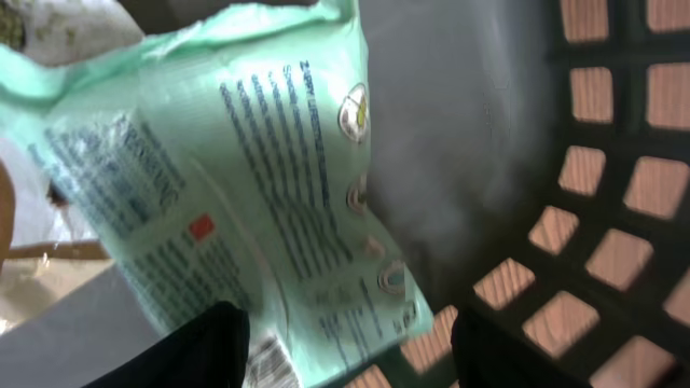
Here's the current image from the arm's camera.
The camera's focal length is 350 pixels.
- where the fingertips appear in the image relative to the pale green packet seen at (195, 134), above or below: below
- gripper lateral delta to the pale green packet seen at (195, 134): 3 centimetres left
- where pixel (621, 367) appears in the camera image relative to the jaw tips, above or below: below
